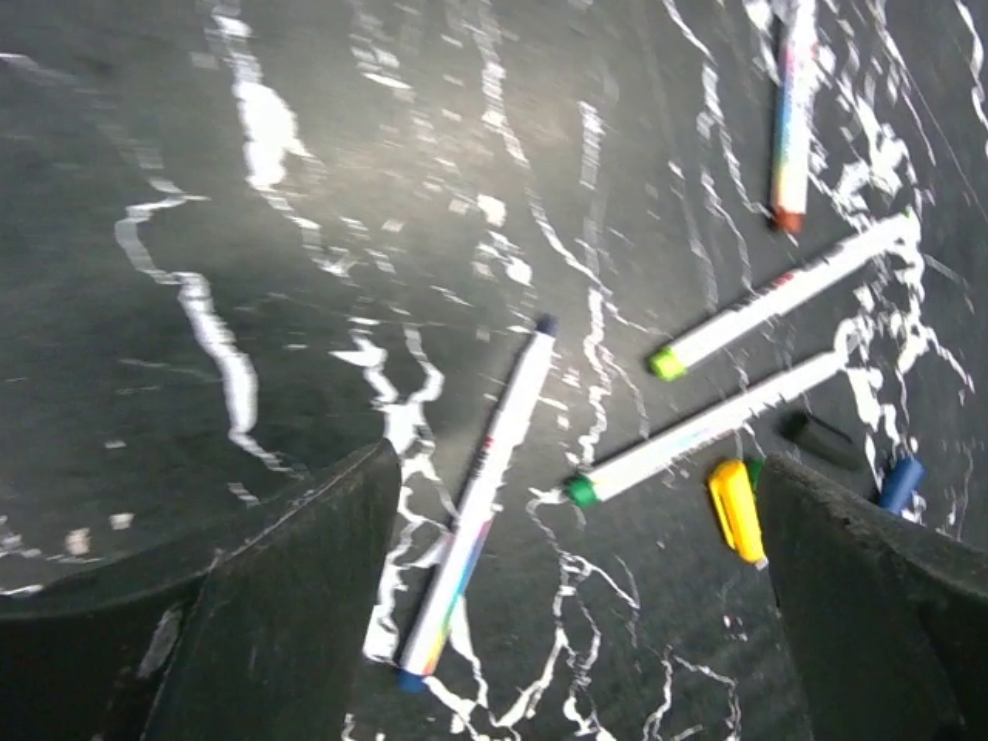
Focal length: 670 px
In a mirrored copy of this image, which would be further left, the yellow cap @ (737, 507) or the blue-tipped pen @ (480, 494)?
The yellow cap.
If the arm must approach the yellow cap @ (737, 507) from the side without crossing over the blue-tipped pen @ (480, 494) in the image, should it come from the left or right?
Right.
